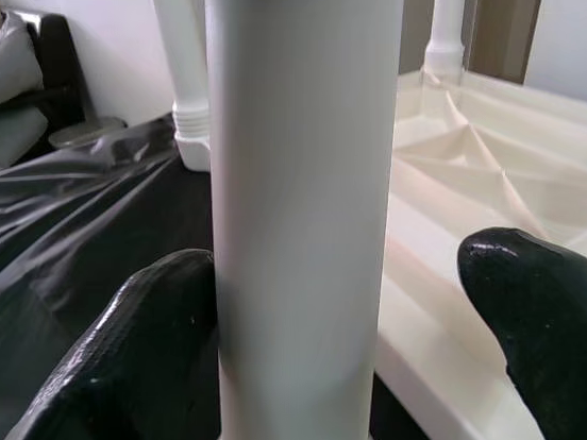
Using depth, how far is the point at [362, 410] from the point at [452, 427]?
Answer: 7.1 cm.
how far away is the point at [452, 427] from the camera in this shot
Answer: 14.8 cm.
Is the point at [362, 410] or is the point at [325, 176] the farther one from the camera?
Answer: The point at [362, 410].
Depth reading at the point at [549, 358]?
Answer: 6.8 cm.
Which object lies further away from the lens, the point at [568, 161] or the point at [549, 429]?
Answer: The point at [568, 161].
What's the camera's distance to the point at [331, 215]?
Answer: 7.8 cm.
Can you measure the point at [549, 429] to the point at [568, 161]?
Answer: 32.8 cm.
